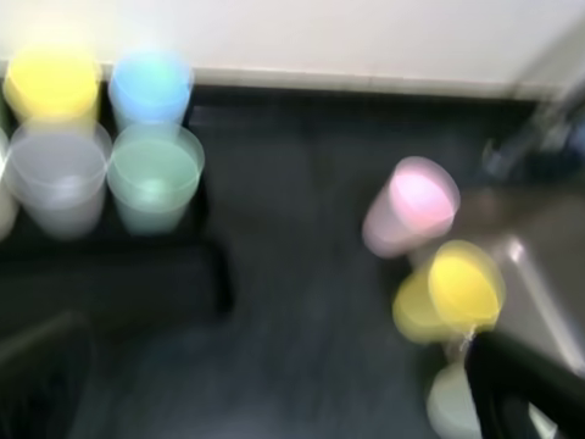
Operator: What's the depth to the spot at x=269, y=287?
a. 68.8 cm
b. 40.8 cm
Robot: b
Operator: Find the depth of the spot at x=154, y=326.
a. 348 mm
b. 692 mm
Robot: a
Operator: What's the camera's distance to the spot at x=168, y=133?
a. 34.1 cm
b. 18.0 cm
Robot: a
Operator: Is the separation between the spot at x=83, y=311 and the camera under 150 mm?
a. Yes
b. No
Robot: b
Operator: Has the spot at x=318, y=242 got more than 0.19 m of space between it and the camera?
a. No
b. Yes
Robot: b
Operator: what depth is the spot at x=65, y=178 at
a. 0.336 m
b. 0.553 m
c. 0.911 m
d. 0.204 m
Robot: a
